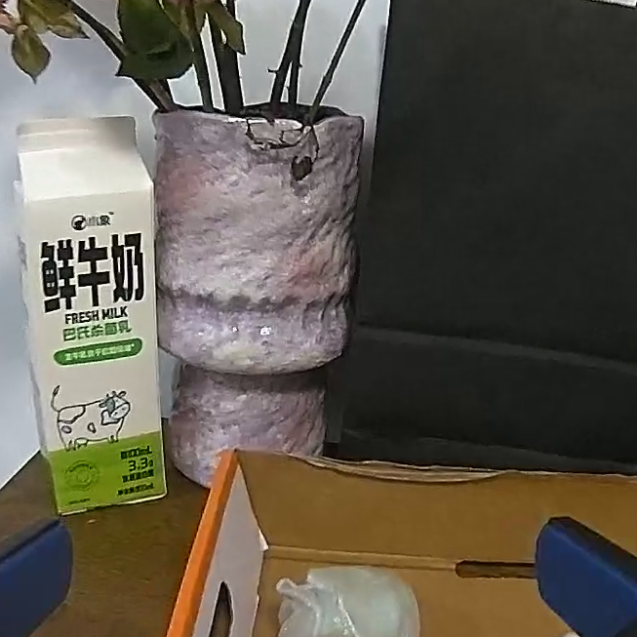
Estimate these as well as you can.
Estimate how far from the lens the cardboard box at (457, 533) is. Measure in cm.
Close to 39.2 cm.

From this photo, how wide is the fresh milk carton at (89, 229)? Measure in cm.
Just about 7.2 cm.

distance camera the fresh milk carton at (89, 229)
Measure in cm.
About 37.2 cm from the camera.

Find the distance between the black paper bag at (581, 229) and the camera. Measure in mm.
I'd estimate 367 mm.

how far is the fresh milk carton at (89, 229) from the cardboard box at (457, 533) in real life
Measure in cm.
That's roughly 26.0 cm.

